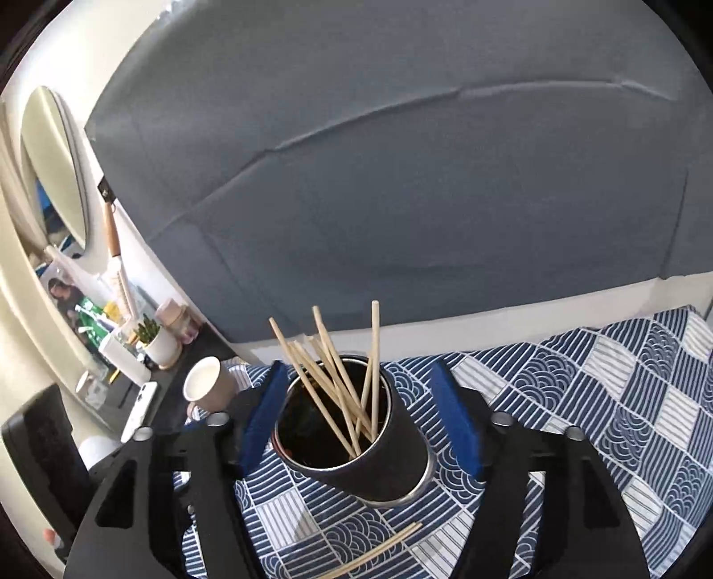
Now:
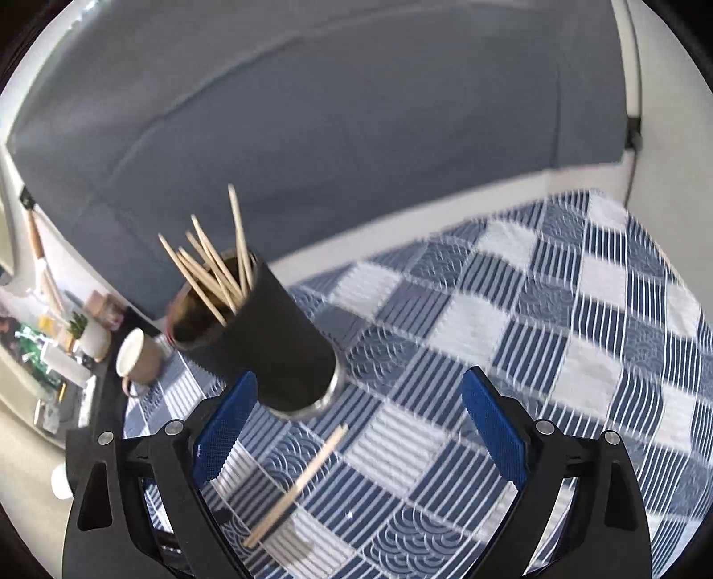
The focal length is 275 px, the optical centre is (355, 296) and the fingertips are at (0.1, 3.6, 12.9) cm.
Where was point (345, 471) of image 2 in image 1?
[406, 559]
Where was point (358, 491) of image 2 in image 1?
[412, 577]
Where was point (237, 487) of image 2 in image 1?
[293, 545]
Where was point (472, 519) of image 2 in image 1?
out of view
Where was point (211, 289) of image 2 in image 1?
[325, 389]
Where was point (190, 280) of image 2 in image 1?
[300, 374]
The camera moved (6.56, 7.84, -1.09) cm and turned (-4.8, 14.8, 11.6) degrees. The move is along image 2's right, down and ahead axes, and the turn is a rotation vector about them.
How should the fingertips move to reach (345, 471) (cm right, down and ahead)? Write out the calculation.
Match in image 1: (406, 559)
Lens distortion: too large to triangulate
Depth ≈ 23.0 cm
Right of the camera ≈ -1.0 cm
Down from the camera ≈ 17.1 cm
Offset = (right, down, depth) - fingertips = (-1.0, 17.1, 23.0) - (0.1, 3.6, 12.9) = (-1.1, 13.5, 10.1) cm
Between the fingers? no
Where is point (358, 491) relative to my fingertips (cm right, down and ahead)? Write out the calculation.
Match in image 1: (412, 577)
Lens distortion: too large to triangulate
Depth ≈ 21.3 cm
Right of the camera ≈ 0.2 cm
Down from the camera ≈ 18.5 cm
Offset = (right, down, depth) - fingertips = (0.2, 18.5, 21.3) - (0.1, 3.6, 12.9) = (0.1, 14.9, 8.4) cm
Between the fingers? no
